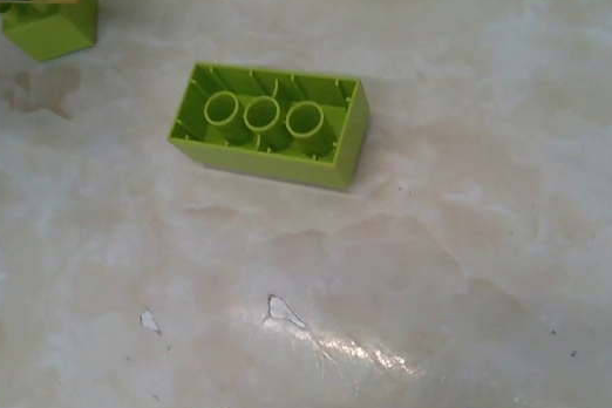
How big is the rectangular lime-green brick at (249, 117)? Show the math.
Real size ≈ 6.6 cm
Endpoints: (181, 106), (364, 136)
Apparent size = √((364 - 181)² + (136 - 106)²) = 185 px
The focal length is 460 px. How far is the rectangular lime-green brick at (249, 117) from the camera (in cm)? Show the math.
Distance = focal length × real size / apparent size = 460 × 6.6 / 185 = 16.4 cm
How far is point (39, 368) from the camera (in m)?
0.18
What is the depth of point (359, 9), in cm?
18.3
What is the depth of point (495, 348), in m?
0.14
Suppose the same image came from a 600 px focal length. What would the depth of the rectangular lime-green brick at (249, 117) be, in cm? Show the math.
Distance = focal length × real size / apparent size = 600 × 6.6 / 185 = 21.4 cm
